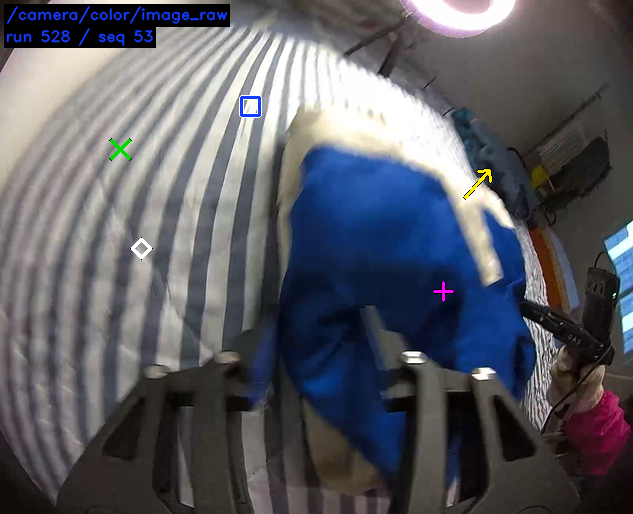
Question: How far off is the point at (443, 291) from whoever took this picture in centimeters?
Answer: 12.7

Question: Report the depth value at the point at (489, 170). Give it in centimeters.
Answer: 39.7

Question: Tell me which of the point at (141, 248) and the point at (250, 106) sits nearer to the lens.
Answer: point at (141, 248)

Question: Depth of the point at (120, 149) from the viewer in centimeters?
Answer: 11.3

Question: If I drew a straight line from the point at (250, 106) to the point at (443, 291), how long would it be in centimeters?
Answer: 20.8

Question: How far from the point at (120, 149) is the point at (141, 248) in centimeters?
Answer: 8.1

